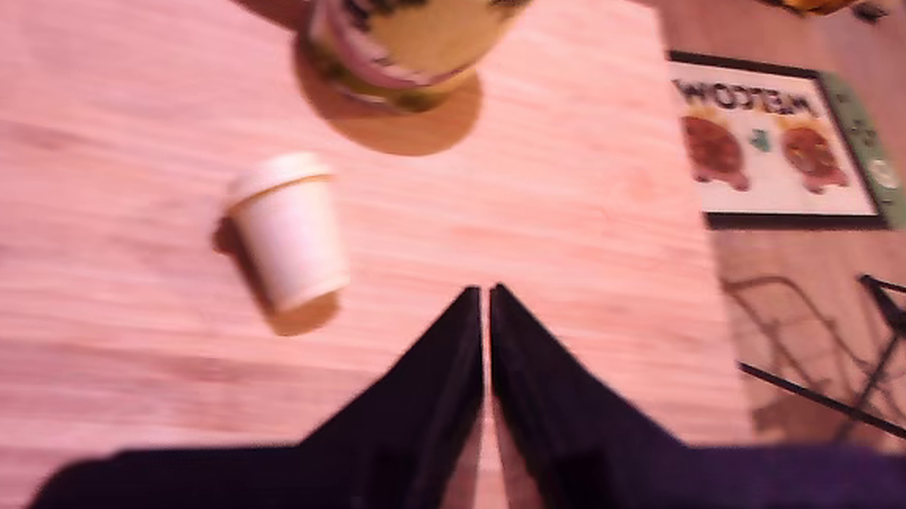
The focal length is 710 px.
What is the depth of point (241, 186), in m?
0.21
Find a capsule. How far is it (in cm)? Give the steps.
Pixel: (289, 230)
Edge pixels: (245, 252), (336, 218)
Size in the image = √((336 − 245)² + (252 − 218)²) = 97 px
Physical size ≈ 3.0 cm
Depth = focal length × physical size / size in the image = 710 × 3.0 / 97 = 22.0 cm
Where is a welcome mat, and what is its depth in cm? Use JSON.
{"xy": [765, 137], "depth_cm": 163.1}
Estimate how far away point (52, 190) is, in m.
0.22
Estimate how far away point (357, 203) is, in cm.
26.2
